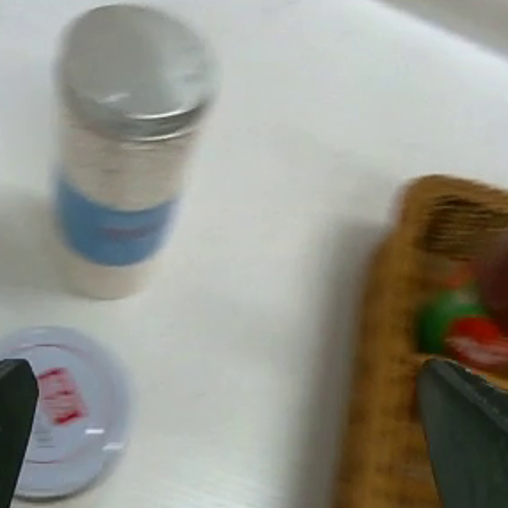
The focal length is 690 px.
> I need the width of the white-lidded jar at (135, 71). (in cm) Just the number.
5.2
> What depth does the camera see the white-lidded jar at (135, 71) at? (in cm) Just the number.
25.7
